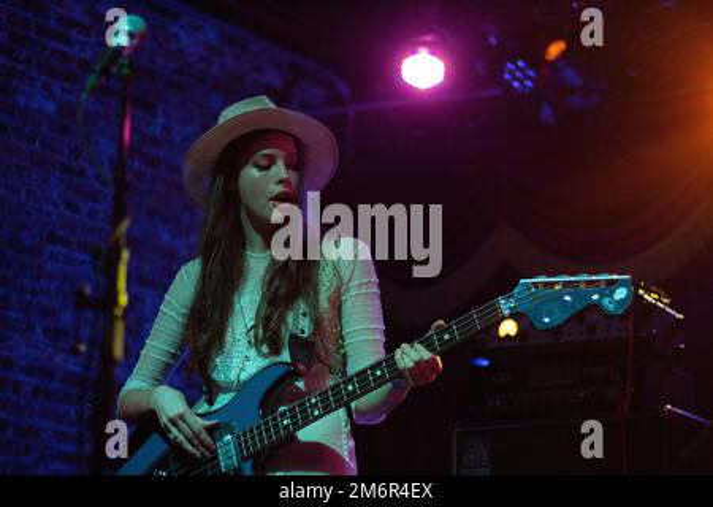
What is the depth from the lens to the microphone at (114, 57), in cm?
366.2
